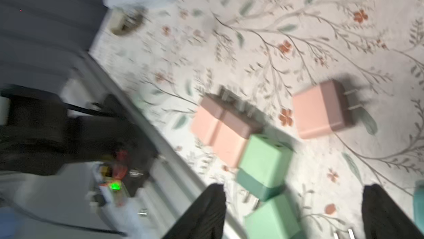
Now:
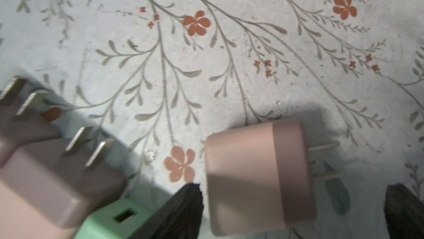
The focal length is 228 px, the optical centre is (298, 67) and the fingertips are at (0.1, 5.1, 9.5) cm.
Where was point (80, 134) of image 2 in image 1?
[244, 108]
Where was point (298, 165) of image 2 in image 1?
[334, 99]
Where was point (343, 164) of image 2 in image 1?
[370, 105]
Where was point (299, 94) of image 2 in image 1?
[340, 70]
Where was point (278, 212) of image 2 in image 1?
[327, 124]
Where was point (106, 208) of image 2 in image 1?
[257, 134]
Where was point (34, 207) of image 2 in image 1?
[233, 130]
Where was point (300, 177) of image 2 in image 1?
[336, 106]
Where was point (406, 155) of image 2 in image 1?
[411, 94]
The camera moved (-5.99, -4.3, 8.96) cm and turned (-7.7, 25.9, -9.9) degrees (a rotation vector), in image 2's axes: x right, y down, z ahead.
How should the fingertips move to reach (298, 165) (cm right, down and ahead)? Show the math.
Same point in image 1: (334, 99)
Lens distortion: small
Corrected for the turn = (334, 99) rotated by (7.7, -25.9, 9.9) degrees = (226, 65)
Parallax in y = 65 - 165 = -100 px
Pixels from centre = 65 - 67 = -2 px
Depth = (focal length * move down - pixels from centre * move ahead) / parallax = (228 * (-4.3) - (-2) * 8.96) / (-100) = (-980.4 - (-17.92)) / (-100) = -962.48 / (-100) = 9.6 cm
Right of the camera: about 0.0 cm
Down from the camera: about 3.8 cm
From the fingertips = (right, down, depth) - fingertips = (0.0, 3.8, 9.6) - (0.1, 5.1, 9.5) = (-0.1, -1.3, 0.1) cm
Between the fingers? maybe
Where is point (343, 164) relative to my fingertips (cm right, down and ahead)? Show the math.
Same point in image 1: (370, 105)
Lens distortion: small
Corrected for the turn = (370, 105) rotated by (7.7, -25.9, 9.9) degrees = (260, 75)
Parallax in y = 75 - 164 = -89 px
Pixels from centre = 75 - 67 = 8 px
Depth = (focal length * move down - pixels from centre * move ahead) / parallax = (228 * (-4.3) - 8 * 8.96) / (-89) = (-980.4 - 71.68) / (-89) = -1052.08 / (-89) = 11.8 cm
Right of the camera: about 2.3 cm
Down from the camera: about 4.7 cm
From the fingertips = (right, down, depth) - fingertips = (2.3, 4.7, 11.8) - (0.1, 5.1, 9.5) = (2.2, -0.4, 2.3) cm
Between the fingers? no
